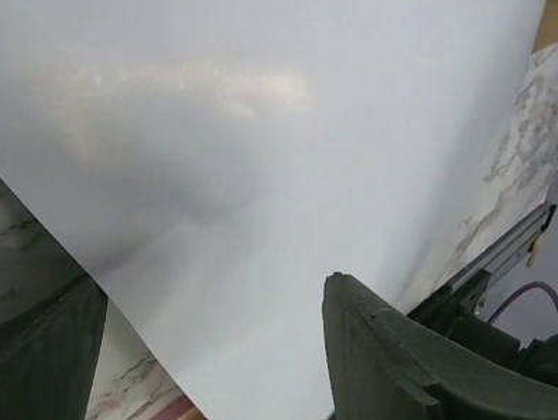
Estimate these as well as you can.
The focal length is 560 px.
(1) I wonder if the point at (225, 146) is further away from the camera than the point at (39, 231).
A. Yes
B. No
Solution: A
(2) Which is nearest the camera out of the point at (514, 98) and the point at (334, 9)?
A. the point at (334, 9)
B. the point at (514, 98)
Solution: A
(3) Estimate the camera's range to the point at (192, 267).
A. 18.7 centimeters
B. 9.0 centimeters
Solution: A
(4) I want to know how far the point at (544, 42) is from the camera.
A. 40.3 centimeters
B. 26.3 centimeters
Solution: A
